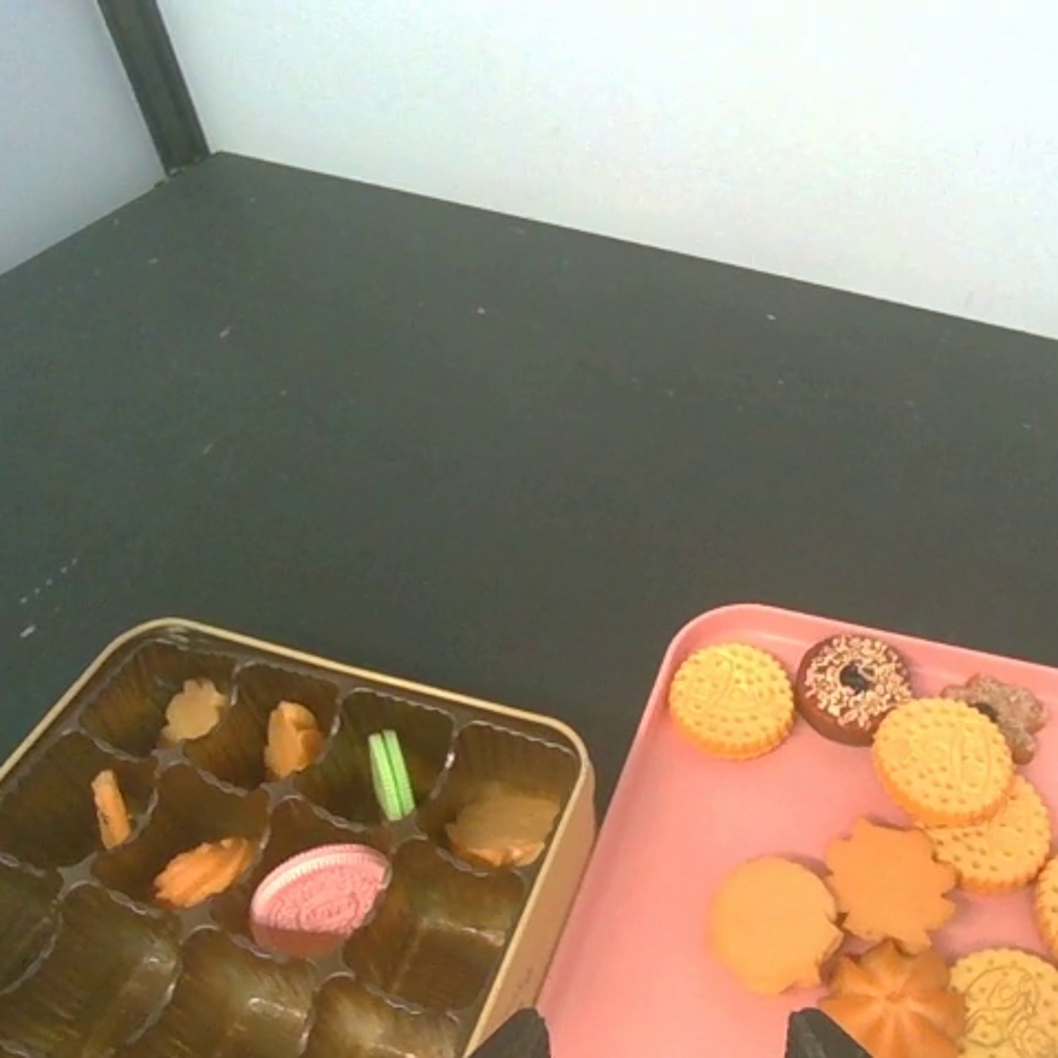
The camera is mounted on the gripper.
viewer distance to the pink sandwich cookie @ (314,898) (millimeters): 283
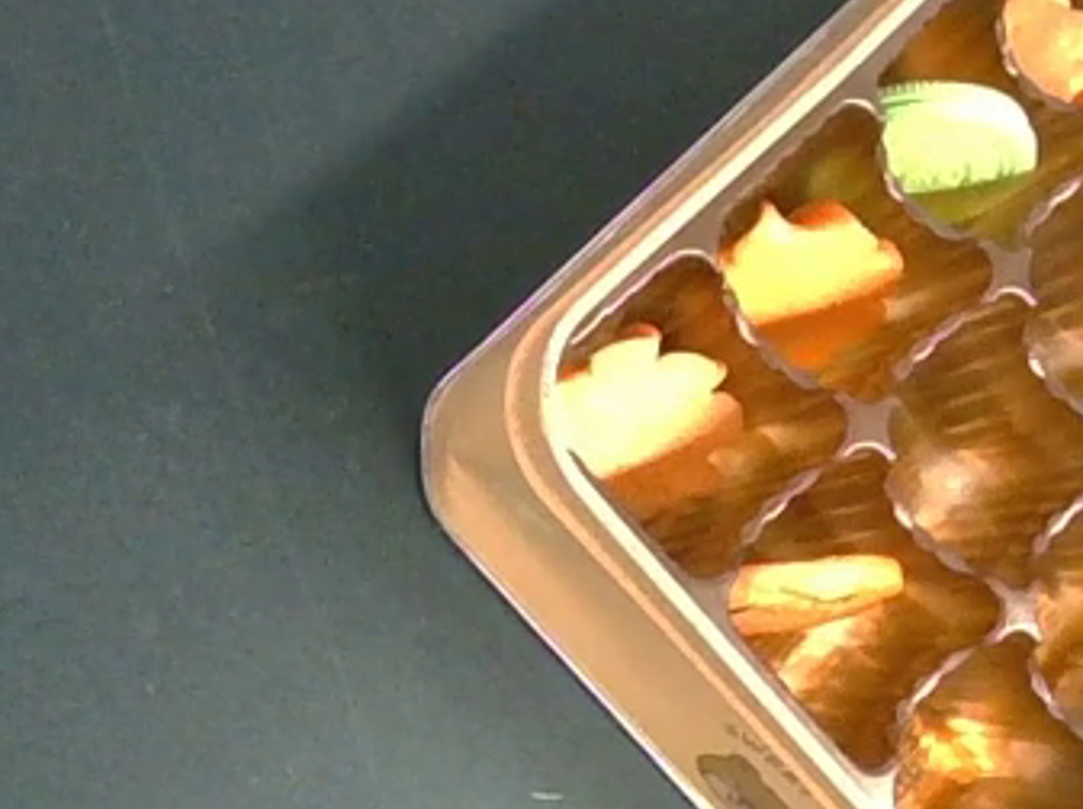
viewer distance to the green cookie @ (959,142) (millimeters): 255
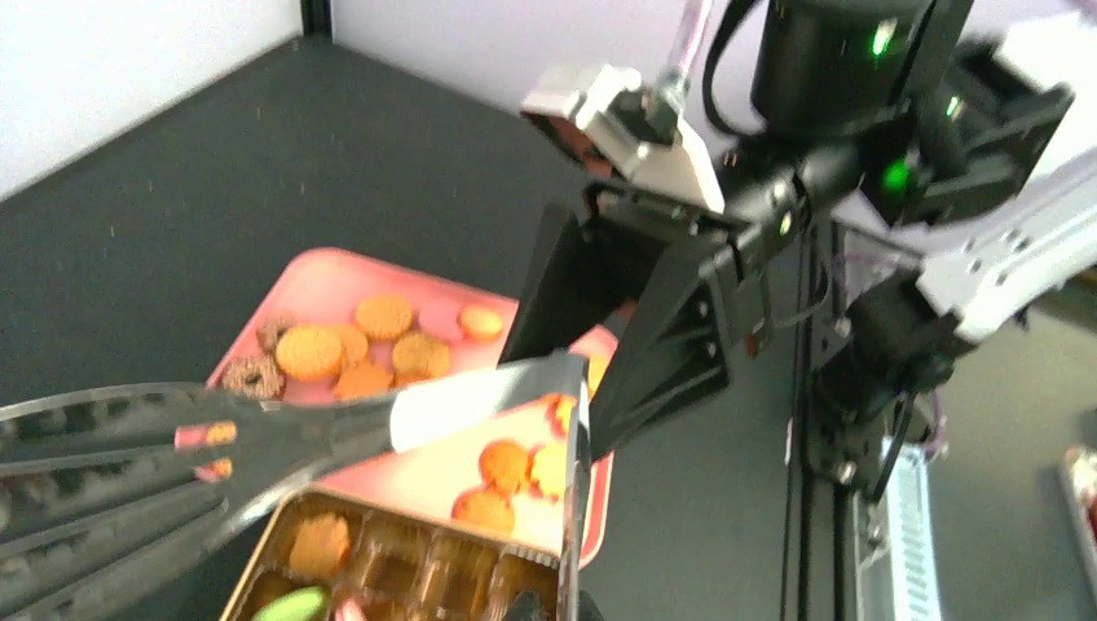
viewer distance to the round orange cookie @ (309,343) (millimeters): 430
